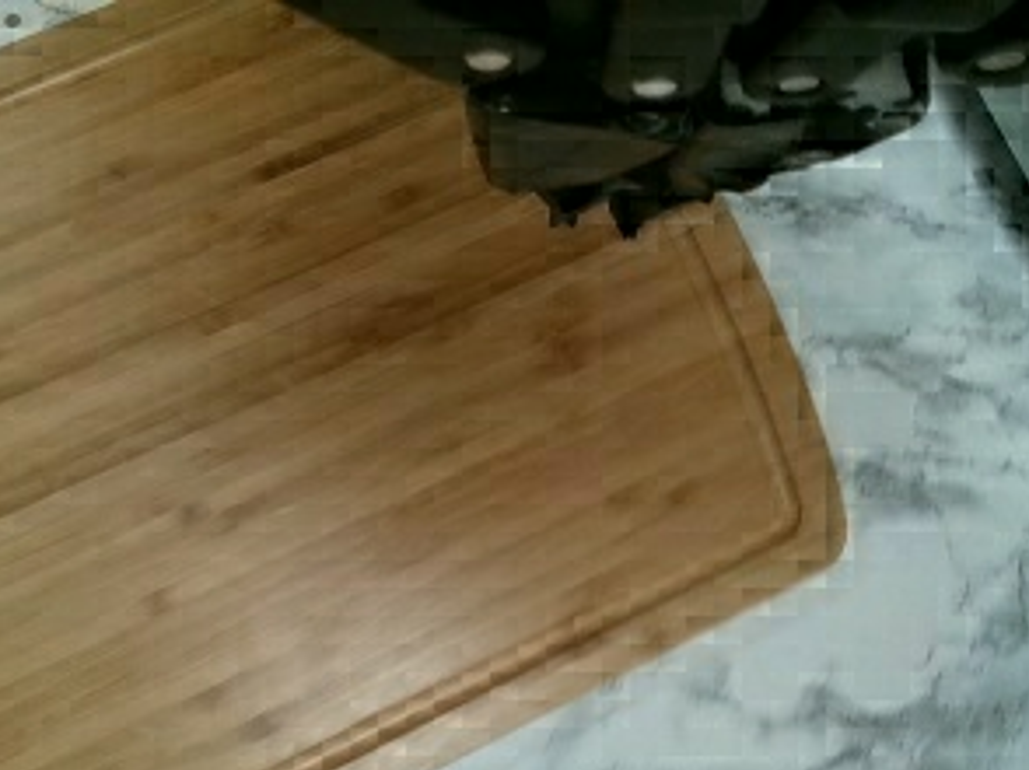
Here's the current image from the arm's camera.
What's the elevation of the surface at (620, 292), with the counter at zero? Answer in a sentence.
Its height is 1.8 cm.
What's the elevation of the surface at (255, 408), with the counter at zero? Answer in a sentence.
It's 1.7 cm up.
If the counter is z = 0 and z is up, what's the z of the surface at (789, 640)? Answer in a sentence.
Its height is 0.0 cm.
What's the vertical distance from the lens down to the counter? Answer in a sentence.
The camera is at 38.3 cm.
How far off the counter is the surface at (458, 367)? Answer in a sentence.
Its height is 1.7 cm.
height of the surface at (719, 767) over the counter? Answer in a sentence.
It's 0.0 cm up.
